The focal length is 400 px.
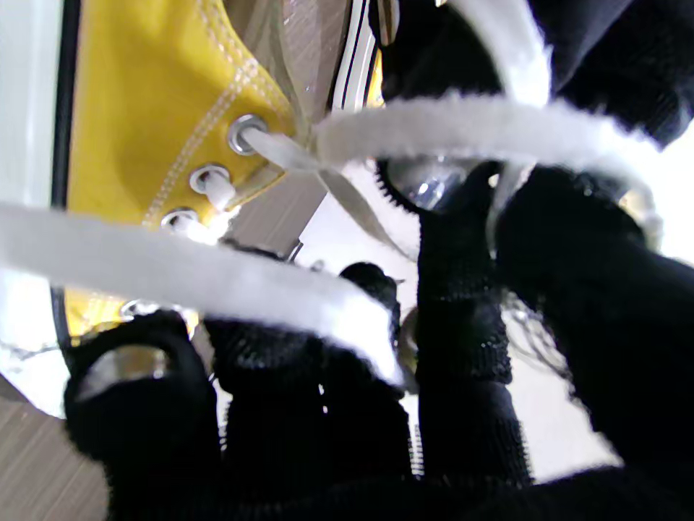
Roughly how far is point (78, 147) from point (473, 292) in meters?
0.102

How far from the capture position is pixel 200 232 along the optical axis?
0.419 ft

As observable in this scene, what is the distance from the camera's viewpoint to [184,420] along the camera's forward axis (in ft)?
0.210

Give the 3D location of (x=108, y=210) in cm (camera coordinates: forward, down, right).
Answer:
(10.6, -1.4, -6.6)

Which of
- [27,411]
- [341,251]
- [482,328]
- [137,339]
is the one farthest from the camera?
[341,251]

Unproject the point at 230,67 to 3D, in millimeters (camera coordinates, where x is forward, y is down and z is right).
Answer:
(92, -45, -27)

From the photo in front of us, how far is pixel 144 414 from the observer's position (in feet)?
0.199

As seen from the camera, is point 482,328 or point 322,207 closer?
point 482,328

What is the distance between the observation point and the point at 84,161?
9.5 cm

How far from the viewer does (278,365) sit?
0.082 m

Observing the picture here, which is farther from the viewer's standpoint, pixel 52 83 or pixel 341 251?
pixel 341 251

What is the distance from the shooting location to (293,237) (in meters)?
0.535

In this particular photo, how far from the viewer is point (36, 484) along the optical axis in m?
0.213

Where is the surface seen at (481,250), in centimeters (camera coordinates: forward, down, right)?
(9.7, -0.2, 3.2)

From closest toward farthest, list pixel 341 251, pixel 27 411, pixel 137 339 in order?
pixel 137 339 → pixel 27 411 → pixel 341 251

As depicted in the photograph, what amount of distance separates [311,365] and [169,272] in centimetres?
3.5

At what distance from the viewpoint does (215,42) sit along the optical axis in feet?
0.284

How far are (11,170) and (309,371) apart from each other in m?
0.088

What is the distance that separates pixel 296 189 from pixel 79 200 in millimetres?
342

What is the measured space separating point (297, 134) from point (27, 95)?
0.207 feet

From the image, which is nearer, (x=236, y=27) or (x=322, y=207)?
(x=236, y=27)

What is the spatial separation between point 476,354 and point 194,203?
90 millimetres

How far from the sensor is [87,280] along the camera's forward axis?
0.078 m
